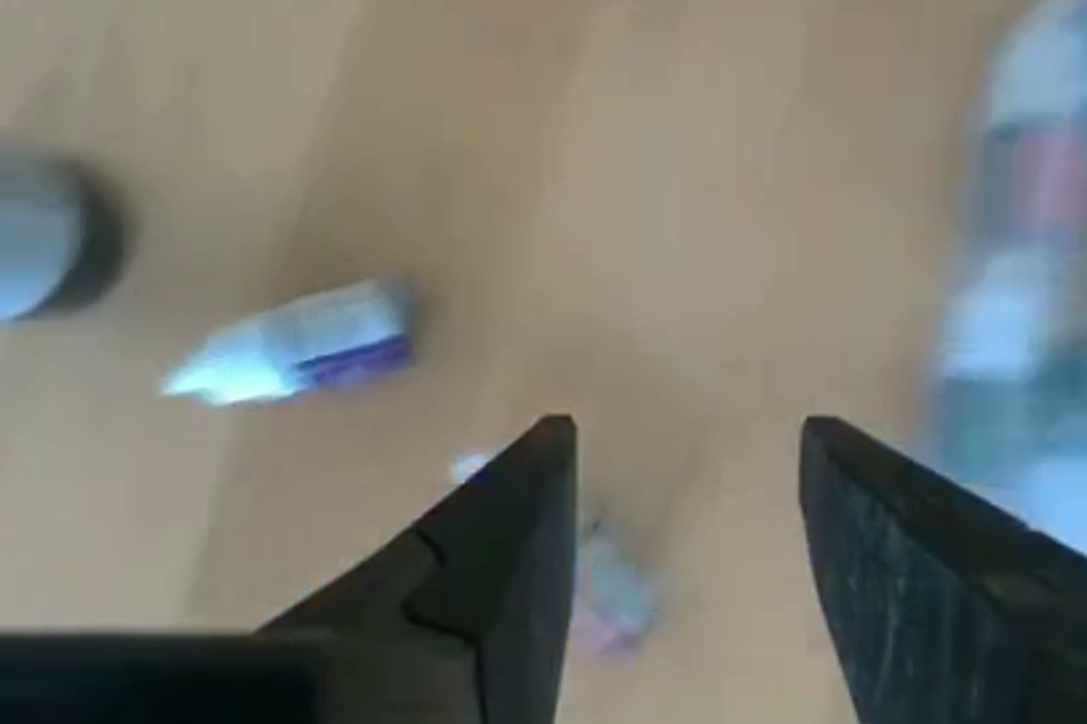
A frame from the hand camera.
In the real world, how wide is the loose tiny bottle @ (303,345), in centimetres? Answer: 1.7
Camera distance of the loose tiny bottle @ (303,345), in centimetres? Answer: 16.1
I'm curious how long the loose tiny bottle @ (303,345) is. I need it in centimetres. Answer: 5.0
